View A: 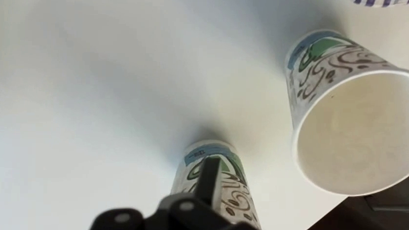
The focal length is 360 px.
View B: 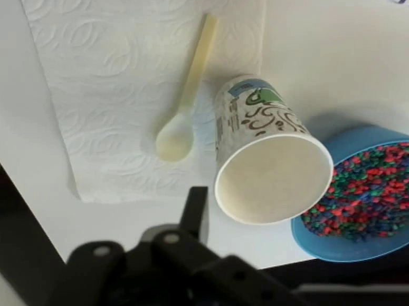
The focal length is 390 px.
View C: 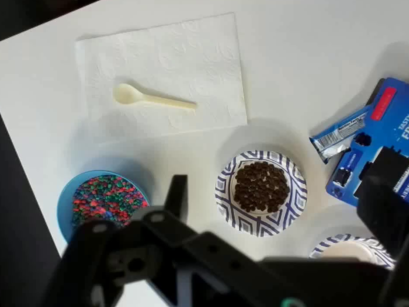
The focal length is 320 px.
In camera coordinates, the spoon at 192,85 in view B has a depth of 34.0 centimeters.
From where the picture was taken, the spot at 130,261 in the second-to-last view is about 11.4 centimeters away.
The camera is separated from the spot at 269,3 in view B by 30.7 centimeters.
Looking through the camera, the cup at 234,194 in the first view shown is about 26.3 centimeters away.
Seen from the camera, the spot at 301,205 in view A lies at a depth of 37.4 centimeters.
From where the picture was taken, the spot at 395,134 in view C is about 47.6 centimeters away.
